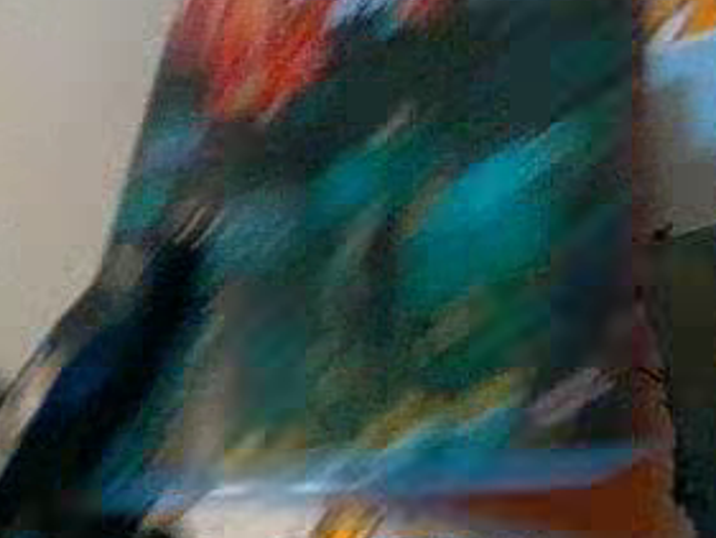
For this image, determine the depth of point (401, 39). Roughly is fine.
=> 24 cm
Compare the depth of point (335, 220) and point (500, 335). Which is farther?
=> Point (335, 220)
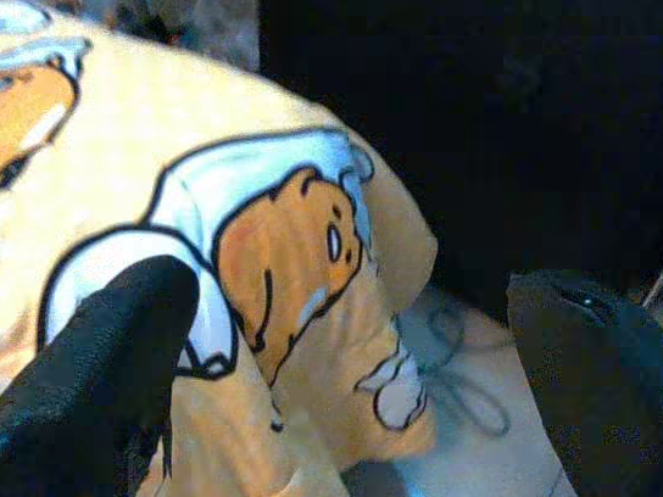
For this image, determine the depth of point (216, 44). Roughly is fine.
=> 104 cm
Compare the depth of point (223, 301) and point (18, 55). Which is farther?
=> Point (18, 55)
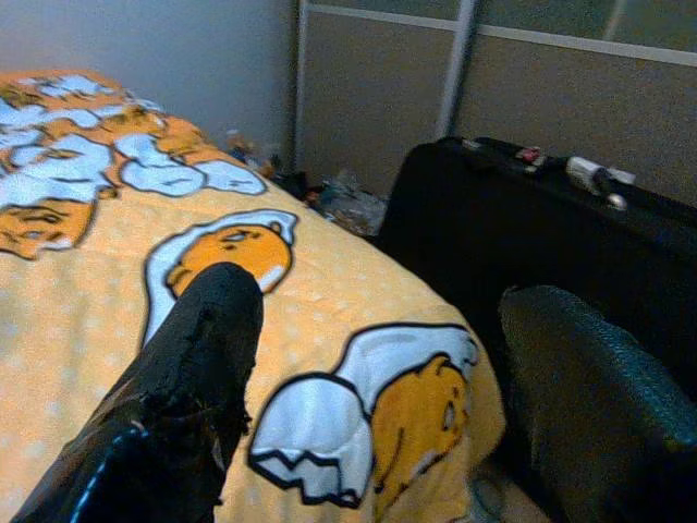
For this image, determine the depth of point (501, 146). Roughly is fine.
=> 90 cm
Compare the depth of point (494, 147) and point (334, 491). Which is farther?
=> Point (494, 147)
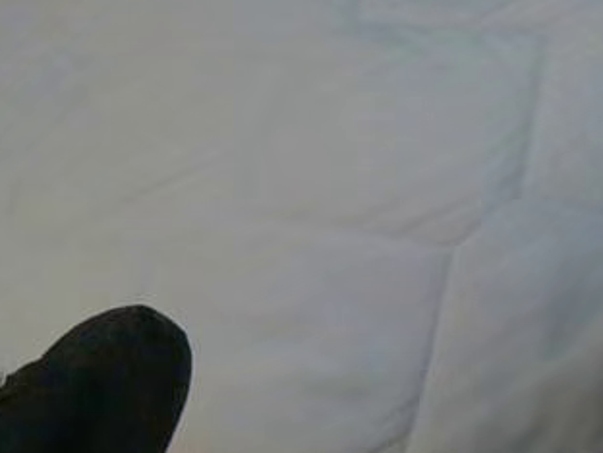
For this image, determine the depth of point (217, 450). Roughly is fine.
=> 28 cm
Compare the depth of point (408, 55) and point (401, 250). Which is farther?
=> Point (408, 55)
